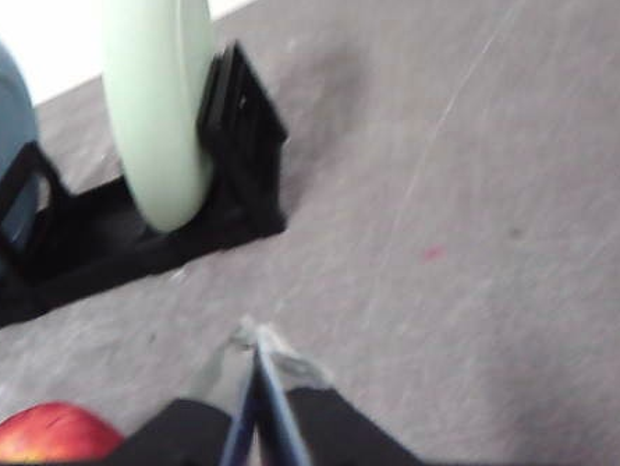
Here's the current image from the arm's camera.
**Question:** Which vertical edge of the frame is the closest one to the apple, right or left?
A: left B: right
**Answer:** A

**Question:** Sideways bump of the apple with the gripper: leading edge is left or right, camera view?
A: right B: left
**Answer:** B

